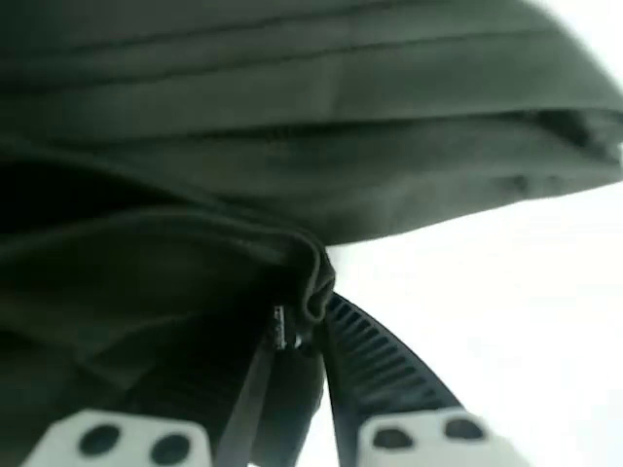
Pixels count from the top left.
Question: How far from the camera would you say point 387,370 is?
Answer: 3.8 in, roughly.

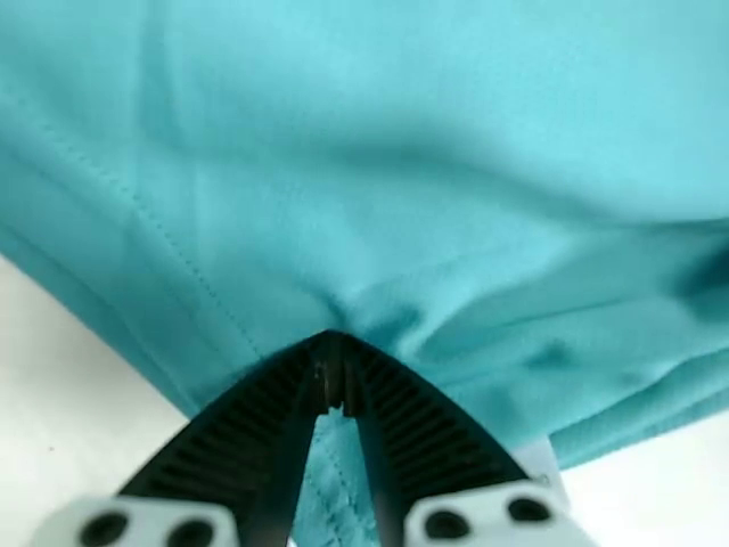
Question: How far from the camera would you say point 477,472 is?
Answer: 3.3 in, roughly.

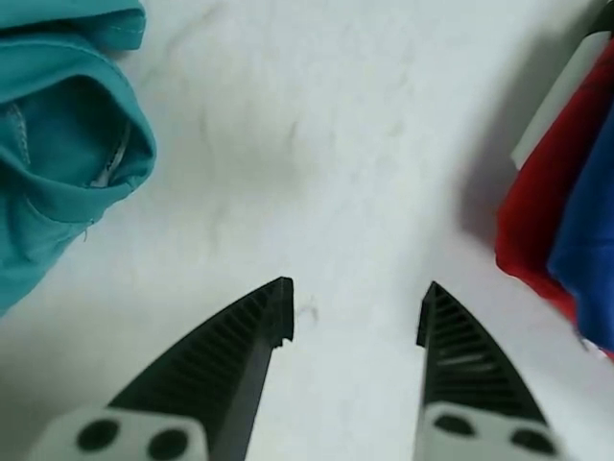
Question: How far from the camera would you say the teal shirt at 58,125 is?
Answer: 6.6 in, roughly.

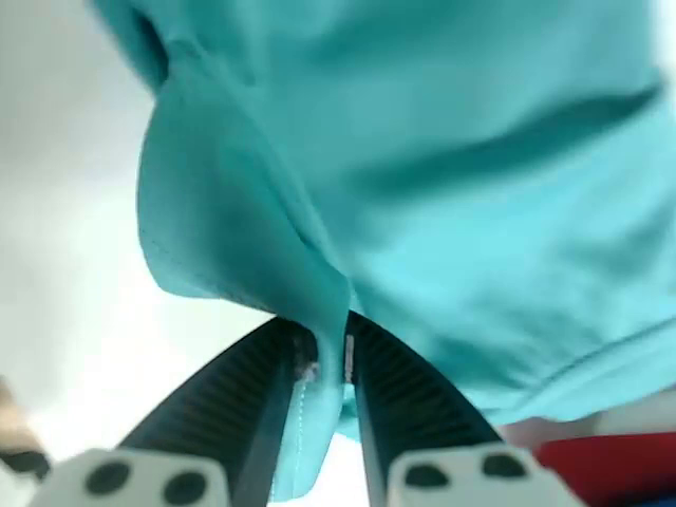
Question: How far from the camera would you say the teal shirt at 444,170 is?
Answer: 5.5 in, roughly.

